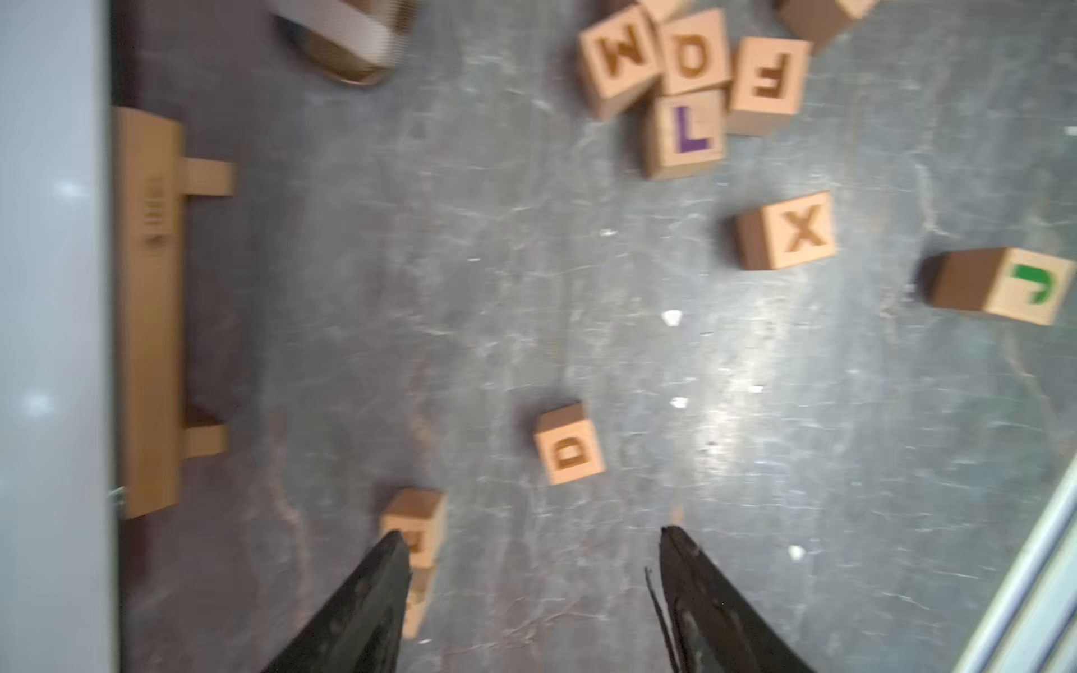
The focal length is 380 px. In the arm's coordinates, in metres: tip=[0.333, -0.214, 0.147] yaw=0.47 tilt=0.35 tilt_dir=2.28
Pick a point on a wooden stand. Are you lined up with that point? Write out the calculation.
Wooden stand: pixel (159, 176)
Going straight down, the gripper lands at: (554, 387)
Offset right in the image ≈ -0.190 m
Offset up in the image ≈ 0.110 m
Image right, in the arm's axes = (cos(yaw), sin(yaw)) = (cos(0.47), sin(0.47)) = (0.892, 0.453)
Image up, in the arm's axes = (-sin(yaw), cos(yaw)) = (-0.453, 0.892)
Move = offset right × image right + offset up × image up = -0.190 × (0.892, 0.453) + 0.110 × (-0.453, 0.892) = (-0.219, 0.012) m
Target = tip + move = (0.333, -0.214) + (-0.219, 0.012) = (0.114, -0.202) m
Length of the move = √((-0.219)² + 0.012²) = 0.219 m
Lined up (within 0.02 m)? 0.219 ≥ 0.02, so no
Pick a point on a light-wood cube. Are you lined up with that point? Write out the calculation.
Light-wood cube: pixel (772, 61)
Going straight down, the gripper lands at: (554, 387)
Offset right in the image ≈ 0.103 m
Offset up in the image ≈ 0.156 m
Image right, in the arm's axes = (cos(yaw), sin(yaw)) = (cos(0.47), sin(0.47)) = (0.892, 0.453)
Image up, in the arm's axes = (-sin(yaw), cos(yaw)) = (-0.453, 0.892)
Move = offset right × image right + offset up × image up = 0.103 × (0.892, 0.453) + 0.156 × (-0.453, 0.892) = (0.021, 0.186) m
Target = tip + move = (0.333, -0.214) + (0.021, 0.186) = (0.354, -0.028) m
Length of the move = √(0.021² + 0.186²) = 0.187 m
Lined up (within 0.02 m)? 0.187 ≥ 0.02, so no
